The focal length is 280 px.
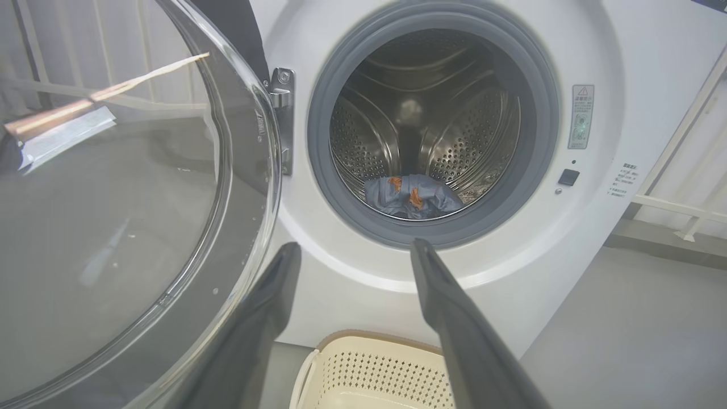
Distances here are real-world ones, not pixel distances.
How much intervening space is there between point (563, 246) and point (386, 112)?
48.0cm

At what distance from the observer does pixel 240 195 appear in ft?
0.85

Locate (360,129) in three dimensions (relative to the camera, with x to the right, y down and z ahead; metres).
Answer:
(-0.014, -0.234, 0.721)

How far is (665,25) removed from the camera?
27.6 centimetres

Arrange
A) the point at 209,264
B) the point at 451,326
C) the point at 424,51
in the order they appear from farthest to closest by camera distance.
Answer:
the point at 424,51
the point at 209,264
the point at 451,326

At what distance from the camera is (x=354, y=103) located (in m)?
0.69

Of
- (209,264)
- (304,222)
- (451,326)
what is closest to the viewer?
(451,326)

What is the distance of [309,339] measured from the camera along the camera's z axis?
1.842 feet

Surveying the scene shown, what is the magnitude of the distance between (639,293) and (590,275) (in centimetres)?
17.5

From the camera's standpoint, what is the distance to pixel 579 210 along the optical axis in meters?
0.39

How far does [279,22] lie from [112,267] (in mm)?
295

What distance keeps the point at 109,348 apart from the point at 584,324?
106.9cm

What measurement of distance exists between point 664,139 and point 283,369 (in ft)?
2.32

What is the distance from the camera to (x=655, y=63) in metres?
0.29

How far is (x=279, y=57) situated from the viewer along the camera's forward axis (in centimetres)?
33.2

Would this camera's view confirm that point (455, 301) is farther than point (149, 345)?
No

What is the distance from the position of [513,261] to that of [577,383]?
448 millimetres

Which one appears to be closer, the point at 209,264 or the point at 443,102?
the point at 209,264

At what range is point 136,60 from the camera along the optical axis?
0.554 feet

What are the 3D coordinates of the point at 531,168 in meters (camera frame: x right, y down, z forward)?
(0.231, -0.069, 0.380)

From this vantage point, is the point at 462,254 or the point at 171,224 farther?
the point at 462,254

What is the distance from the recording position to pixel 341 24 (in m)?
0.31

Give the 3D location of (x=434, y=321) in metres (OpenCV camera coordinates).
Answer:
(0.020, 0.030, 0.080)
